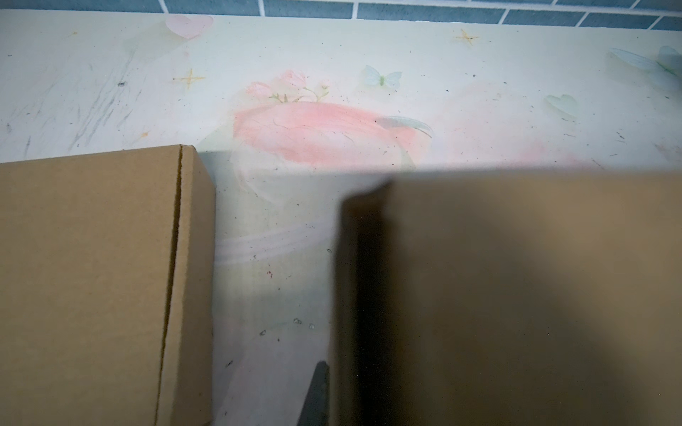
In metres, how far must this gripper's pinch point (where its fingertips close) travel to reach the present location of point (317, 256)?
0.08

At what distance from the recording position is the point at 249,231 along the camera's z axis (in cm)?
17.2

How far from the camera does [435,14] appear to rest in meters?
0.34

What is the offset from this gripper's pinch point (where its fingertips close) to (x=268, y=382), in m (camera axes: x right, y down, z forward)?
(-0.034, 0.027, 0.039)

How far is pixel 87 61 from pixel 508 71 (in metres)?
0.46

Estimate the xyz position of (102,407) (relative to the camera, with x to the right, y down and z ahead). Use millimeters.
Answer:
(-88, 62, 91)

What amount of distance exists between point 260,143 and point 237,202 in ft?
0.20

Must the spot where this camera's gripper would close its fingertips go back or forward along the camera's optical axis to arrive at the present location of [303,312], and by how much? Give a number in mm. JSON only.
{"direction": "forward", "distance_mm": 56}

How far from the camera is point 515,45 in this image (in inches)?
11.99

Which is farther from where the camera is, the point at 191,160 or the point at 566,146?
the point at 566,146

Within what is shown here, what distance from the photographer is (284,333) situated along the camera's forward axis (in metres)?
0.14

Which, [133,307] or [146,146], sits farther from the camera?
[146,146]

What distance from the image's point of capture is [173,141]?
8.02 inches

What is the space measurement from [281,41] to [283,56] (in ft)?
0.09

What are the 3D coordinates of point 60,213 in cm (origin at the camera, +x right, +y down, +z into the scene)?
(-14.0, -1.0, 12.4)

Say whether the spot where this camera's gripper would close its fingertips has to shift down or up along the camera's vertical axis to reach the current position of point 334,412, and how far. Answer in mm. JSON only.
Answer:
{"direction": "down", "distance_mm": 39}

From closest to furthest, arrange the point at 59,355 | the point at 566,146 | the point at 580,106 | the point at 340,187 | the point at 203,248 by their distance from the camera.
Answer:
the point at 59,355, the point at 203,248, the point at 340,187, the point at 566,146, the point at 580,106

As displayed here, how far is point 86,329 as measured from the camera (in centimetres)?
10.2

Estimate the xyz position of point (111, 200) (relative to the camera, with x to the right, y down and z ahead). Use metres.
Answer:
(-0.118, -0.016, 0.129)

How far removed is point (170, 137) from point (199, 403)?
0.19m

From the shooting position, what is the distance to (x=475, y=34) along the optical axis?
1.018ft

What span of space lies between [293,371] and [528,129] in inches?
11.52

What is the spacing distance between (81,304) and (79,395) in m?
0.04

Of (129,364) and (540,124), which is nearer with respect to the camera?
(129,364)

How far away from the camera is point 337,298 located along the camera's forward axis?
15.5 centimetres

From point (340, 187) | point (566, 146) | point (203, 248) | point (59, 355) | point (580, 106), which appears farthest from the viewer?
point (580, 106)

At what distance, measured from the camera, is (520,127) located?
238mm
